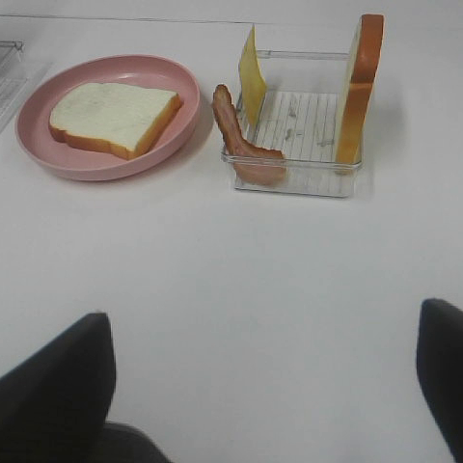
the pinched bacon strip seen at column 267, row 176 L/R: right
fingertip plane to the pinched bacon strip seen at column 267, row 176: 347 millimeters
